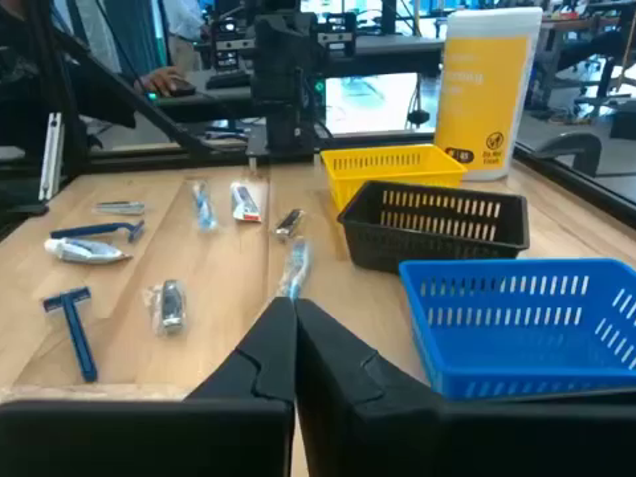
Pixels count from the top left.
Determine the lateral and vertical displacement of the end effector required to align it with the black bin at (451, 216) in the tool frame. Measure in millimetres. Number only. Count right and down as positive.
198, 81
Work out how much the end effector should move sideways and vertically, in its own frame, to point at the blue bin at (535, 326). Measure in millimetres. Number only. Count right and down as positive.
197, 115
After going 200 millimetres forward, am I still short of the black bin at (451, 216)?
yes
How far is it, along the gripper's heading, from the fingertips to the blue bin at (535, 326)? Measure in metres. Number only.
0.179
